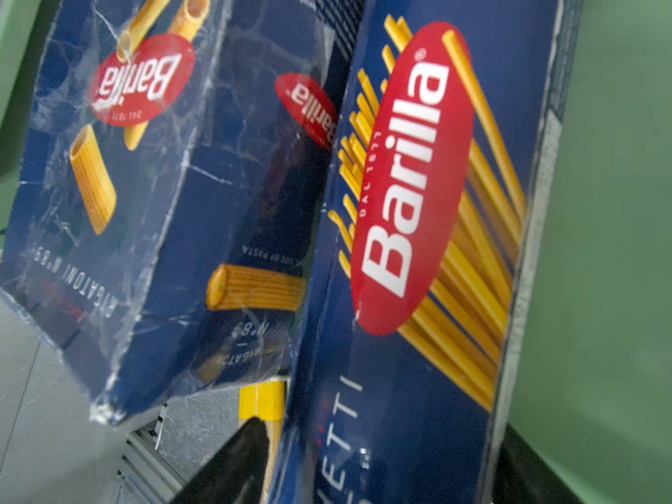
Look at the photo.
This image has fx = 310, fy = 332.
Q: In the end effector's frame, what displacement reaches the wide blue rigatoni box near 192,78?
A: 2.3 inches to the left; 3.6 inches up; 2.0 inches forward
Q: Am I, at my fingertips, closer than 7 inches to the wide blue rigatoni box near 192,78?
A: yes
